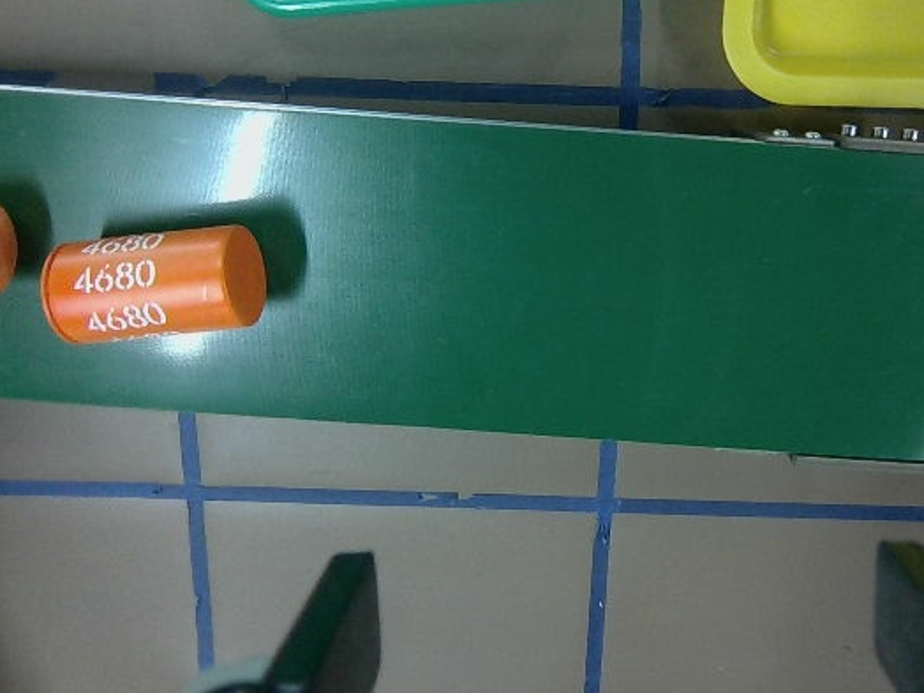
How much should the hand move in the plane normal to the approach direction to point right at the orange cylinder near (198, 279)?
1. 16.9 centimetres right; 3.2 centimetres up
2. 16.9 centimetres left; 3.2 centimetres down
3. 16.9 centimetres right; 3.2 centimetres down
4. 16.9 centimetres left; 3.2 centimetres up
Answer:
4.
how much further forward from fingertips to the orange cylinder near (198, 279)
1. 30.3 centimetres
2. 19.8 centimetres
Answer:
2.
